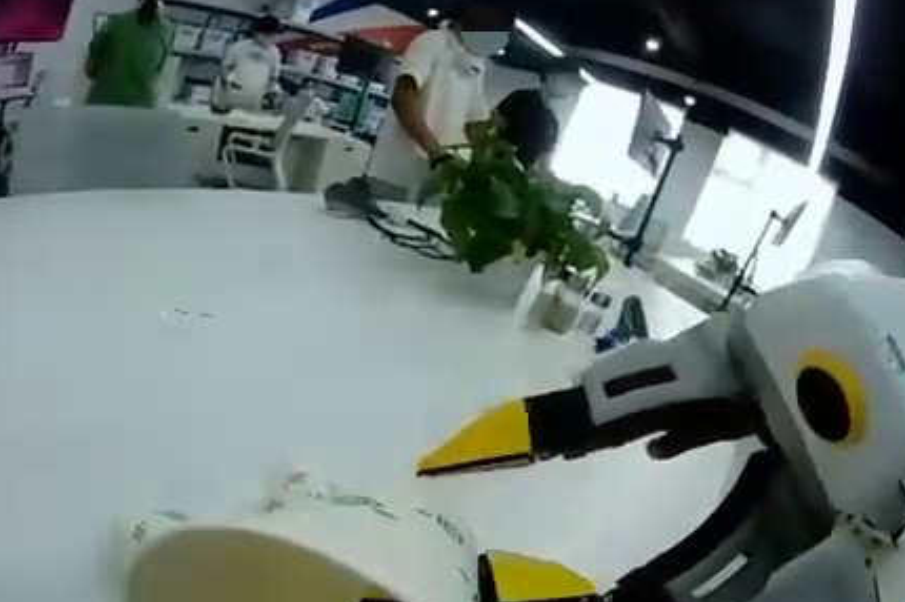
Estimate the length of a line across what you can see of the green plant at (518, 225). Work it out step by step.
True size ≈ 32.5 cm
Opposite edges: (451, 158), (567, 274)
Size in pixels = √((567 - 451)² + (274 - 158)²) = 164 px
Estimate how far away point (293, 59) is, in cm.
384.1
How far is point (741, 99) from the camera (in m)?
3.776
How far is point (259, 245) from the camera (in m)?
0.732
